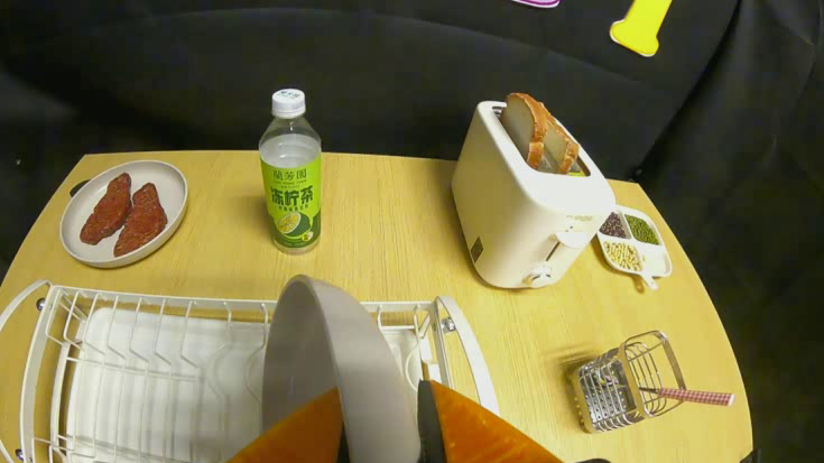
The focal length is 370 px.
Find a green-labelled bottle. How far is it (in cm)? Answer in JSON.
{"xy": [290, 174], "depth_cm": 33.3}
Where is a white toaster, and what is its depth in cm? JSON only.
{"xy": [526, 207], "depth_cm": 33.6}
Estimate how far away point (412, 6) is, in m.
0.43
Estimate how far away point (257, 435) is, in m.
0.27
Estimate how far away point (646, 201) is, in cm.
64.9
